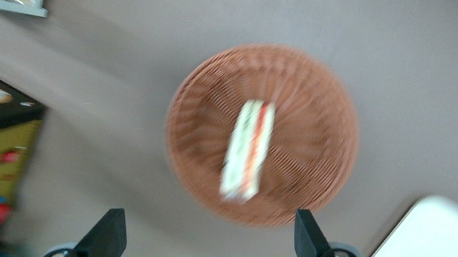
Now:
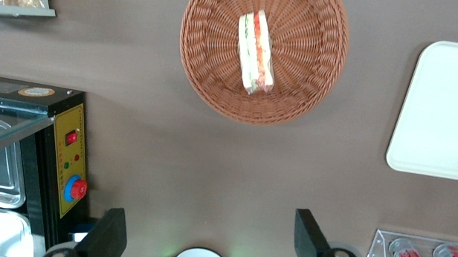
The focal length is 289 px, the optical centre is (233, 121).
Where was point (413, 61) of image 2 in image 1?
[405, 206]
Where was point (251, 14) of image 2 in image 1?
[260, 103]
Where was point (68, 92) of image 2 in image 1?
[26, 104]
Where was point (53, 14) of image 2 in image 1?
[43, 15]
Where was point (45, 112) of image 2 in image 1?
out of view
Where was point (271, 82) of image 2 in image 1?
[251, 192]
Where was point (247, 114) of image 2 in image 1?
[218, 201]
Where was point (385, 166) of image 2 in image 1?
out of view
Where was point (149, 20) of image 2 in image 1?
[148, 61]
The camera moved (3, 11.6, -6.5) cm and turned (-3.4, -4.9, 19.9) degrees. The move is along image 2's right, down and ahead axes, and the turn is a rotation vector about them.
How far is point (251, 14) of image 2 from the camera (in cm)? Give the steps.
In image 1: (260, 103)
Lens distortion: small
Without the rotation = (260, 103) rotated by (3.4, 4.9, -19.9) degrees = (274, 73)
Disparity in y = 73 - 14 = 59 px
Pixels from centre = 73 - 121 = -48 px
Depth = (focal length * move down - pixels from centre * move ahead) / disparity = (289 * 11.6 - (-48) * (-6.5)) / 59 = (3352.4 - 312) / 59 = 3040.4 / 59 = 51.5 cm
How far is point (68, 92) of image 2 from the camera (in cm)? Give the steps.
In image 1: (26, 104)
Lens distortion: small
Without the rotation = (26, 104) rotated by (3.4, 4.9, -19.9) degrees = (65, 152)
Disparity in y = 152 - 92 = 60 px
Pixels from centre = 152 - 121 = 31 px
Depth = (focal length * move down - pixels from centre * move ahead) / disparity = (289 * 11.6 - 31 * (-6.5)) / 60 = (3352.4 - (-201.5)) / 60 = 3553.9 / 60 = 59.2 cm
